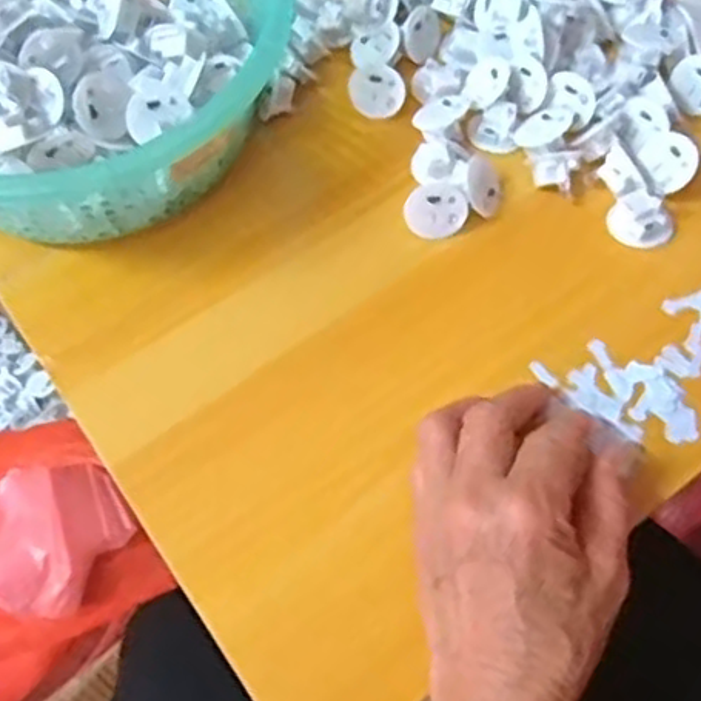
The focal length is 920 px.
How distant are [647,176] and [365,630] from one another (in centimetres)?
27.7

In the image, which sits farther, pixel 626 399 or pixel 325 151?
pixel 325 151

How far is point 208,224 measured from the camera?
51.3cm

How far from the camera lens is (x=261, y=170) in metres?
0.524

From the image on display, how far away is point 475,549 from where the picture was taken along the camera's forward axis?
0.362 meters

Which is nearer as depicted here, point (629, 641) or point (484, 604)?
point (484, 604)

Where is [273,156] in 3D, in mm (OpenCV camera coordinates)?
(-45, -112, 528)

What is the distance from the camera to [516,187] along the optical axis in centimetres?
50.5

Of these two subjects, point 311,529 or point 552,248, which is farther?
point 552,248

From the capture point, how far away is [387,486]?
0.434 m

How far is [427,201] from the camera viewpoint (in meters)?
0.483

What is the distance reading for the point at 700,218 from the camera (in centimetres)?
49.6

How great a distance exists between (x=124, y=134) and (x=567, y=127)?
0.788 ft

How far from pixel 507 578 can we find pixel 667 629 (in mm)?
212

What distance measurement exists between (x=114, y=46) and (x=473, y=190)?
0.207 meters

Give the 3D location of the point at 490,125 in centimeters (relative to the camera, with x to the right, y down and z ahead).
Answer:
(7.9, -12.7, 51.9)

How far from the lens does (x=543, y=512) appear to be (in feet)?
1.170

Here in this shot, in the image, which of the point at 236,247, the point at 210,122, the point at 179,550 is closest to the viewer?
the point at 179,550

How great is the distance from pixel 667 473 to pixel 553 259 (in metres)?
0.125

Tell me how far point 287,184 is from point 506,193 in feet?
0.402

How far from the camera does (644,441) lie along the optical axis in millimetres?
442

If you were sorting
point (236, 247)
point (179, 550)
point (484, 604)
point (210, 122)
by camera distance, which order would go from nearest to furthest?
1. point (484, 604)
2. point (179, 550)
3. point (210, 122)
4. point (236, 247)

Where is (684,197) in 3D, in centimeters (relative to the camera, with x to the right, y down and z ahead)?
(17.9, -8.2, 49.9)
